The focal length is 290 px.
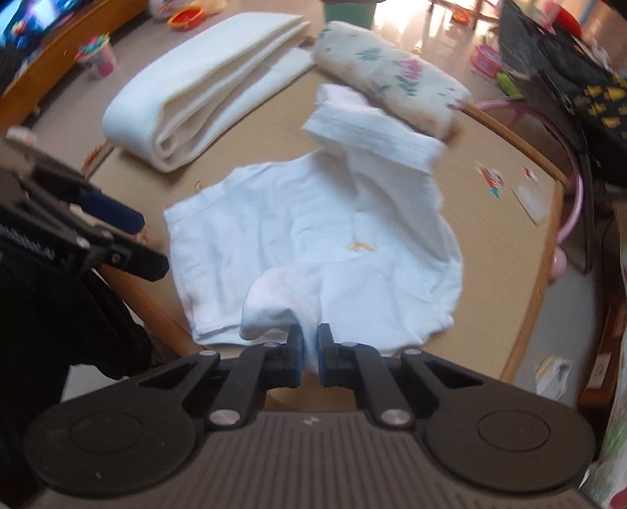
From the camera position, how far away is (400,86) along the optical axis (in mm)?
239

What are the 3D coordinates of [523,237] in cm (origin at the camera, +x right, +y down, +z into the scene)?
(21.4, -2.5, 23.4)

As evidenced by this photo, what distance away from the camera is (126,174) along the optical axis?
10.21 inches

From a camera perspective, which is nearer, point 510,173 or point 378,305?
point 378,305

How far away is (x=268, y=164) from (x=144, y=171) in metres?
0.136

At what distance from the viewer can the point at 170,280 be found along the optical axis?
224 millimetres

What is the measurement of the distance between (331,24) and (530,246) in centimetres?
31.9

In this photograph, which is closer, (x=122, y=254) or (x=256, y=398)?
(x=256, y=398)

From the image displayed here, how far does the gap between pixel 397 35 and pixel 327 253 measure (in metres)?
1.413

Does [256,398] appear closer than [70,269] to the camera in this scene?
Yes

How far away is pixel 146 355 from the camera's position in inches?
17.56

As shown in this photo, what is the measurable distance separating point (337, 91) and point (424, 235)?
0.447ft

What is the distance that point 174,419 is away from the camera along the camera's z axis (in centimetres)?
5.1

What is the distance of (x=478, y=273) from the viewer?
22.4 cm

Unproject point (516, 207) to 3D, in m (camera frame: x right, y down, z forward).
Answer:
(0.215, -0.058, 0.244)

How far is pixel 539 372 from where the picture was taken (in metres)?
0.591

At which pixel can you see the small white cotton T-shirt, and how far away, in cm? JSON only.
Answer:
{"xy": [314, 243], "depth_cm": 23.0}

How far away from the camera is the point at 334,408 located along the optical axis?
0.193 meters
